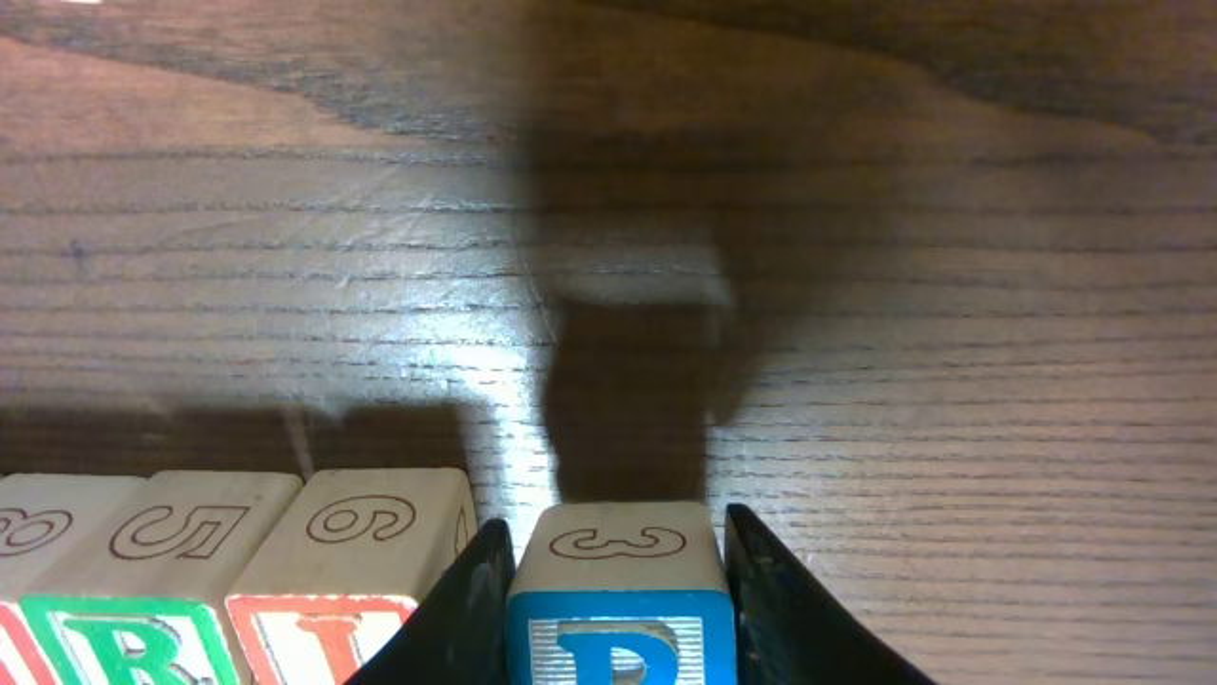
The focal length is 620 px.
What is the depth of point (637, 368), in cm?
10.4
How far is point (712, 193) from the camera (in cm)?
9.2
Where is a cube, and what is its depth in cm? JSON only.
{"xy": [618, 598], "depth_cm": 7.8}
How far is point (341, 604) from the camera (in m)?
0.089
